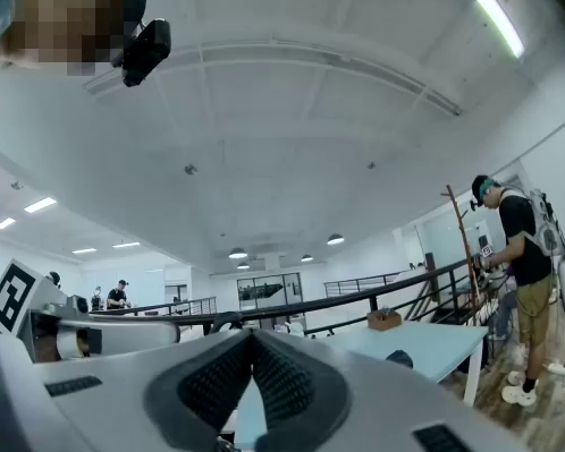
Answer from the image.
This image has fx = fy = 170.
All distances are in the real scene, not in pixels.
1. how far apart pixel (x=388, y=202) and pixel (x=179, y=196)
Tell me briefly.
The distance is about 5.32 metres.
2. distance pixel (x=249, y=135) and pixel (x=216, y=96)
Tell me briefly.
Close to 0.88 metres.
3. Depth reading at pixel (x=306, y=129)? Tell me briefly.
The depth is 2.86 metres.
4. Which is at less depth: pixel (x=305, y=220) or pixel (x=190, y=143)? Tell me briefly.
pixel (x=190, y=143)
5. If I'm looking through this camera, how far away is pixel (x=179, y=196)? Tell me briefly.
The camera is 3.62 metres from pixel (x=179, y=196).
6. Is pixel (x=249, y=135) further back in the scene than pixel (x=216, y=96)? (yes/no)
yes
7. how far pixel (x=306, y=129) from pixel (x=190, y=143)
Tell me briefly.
About 2.02 metres apart.
